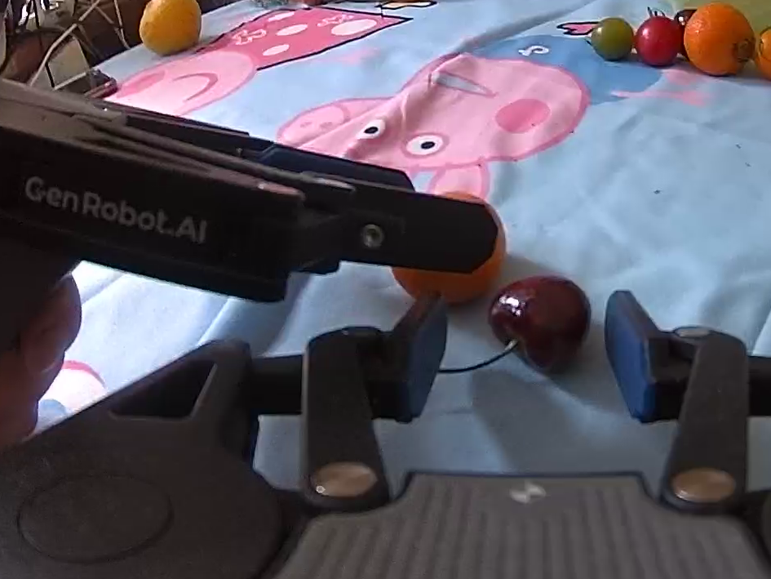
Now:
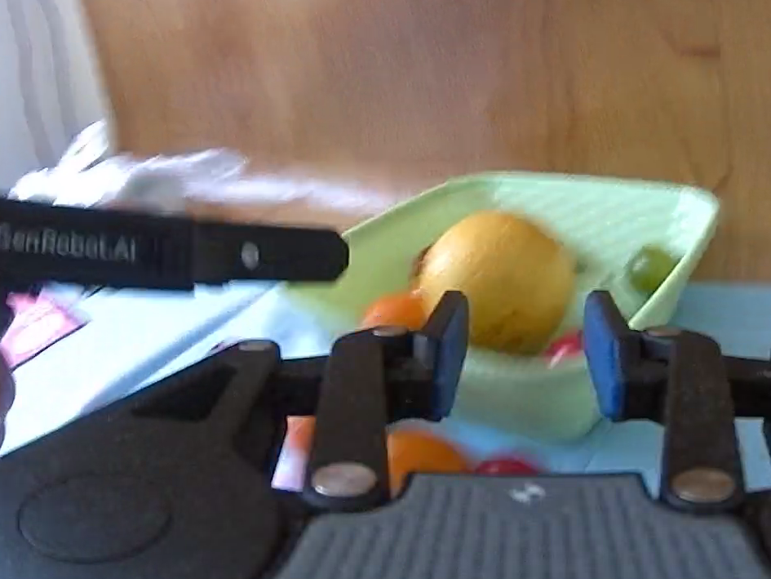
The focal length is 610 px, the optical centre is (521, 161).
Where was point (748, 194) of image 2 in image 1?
out of view
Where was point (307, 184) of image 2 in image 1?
out of view
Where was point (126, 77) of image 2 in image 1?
out of view
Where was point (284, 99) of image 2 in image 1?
out of view
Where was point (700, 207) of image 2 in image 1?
out of view
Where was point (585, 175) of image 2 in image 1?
out of view
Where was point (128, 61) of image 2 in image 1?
out of view
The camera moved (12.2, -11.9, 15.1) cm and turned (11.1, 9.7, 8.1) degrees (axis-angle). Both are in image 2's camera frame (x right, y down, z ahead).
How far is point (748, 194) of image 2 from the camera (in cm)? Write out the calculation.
Same point in image 1: out of view, so can't triangulate
Depth by eye ≈ 33.2 cm
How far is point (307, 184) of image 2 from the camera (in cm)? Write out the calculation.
Same point in image 1: out of view, so can't triangulate
Depth by eye ≈ 47.8 cm
